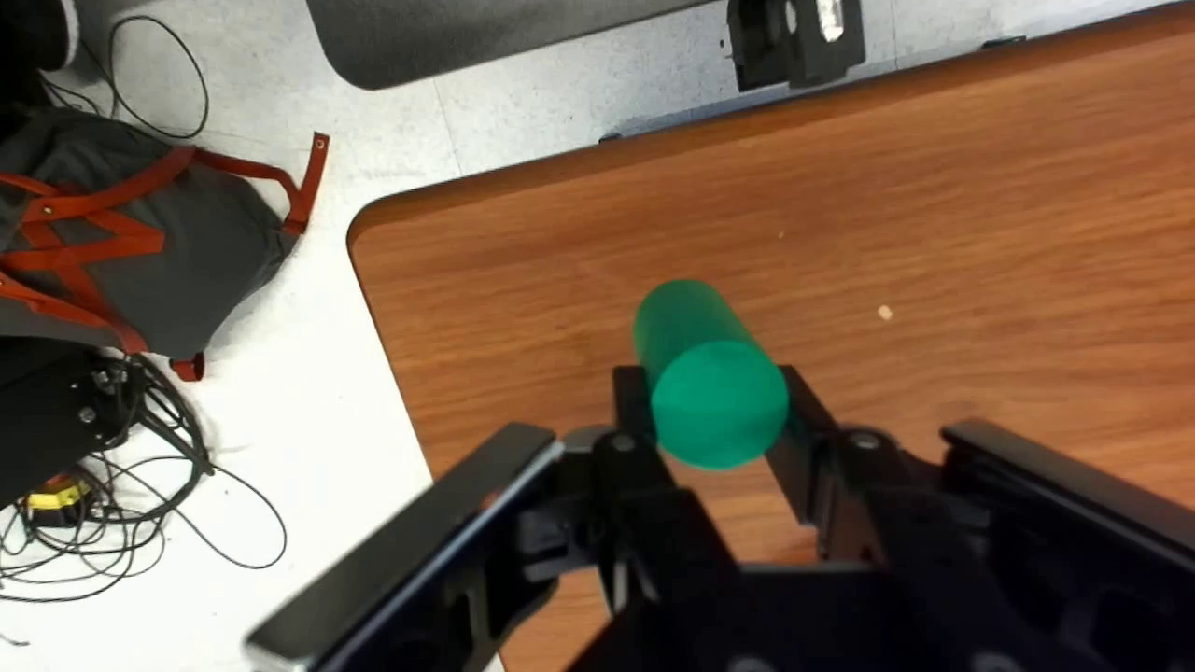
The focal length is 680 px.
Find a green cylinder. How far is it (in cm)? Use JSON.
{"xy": [715, 381], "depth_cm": 14.2}
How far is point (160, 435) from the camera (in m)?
1.279
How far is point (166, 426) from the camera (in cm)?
127.8
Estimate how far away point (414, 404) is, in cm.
28.5
